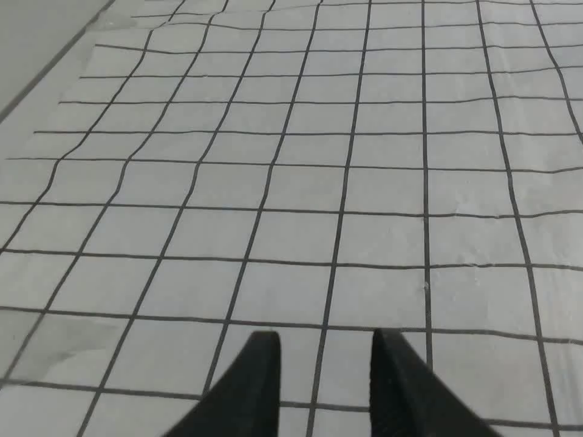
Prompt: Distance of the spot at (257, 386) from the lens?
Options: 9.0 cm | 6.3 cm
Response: 9.0 cm

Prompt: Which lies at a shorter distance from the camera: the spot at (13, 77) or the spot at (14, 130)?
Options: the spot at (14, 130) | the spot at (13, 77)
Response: the spot at (14, 130)

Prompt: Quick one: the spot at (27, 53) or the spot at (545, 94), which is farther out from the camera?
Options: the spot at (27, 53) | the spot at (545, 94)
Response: the spot at (27, 53)

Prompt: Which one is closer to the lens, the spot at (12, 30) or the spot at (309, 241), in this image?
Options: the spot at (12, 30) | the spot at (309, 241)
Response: the spot at (309, 241)

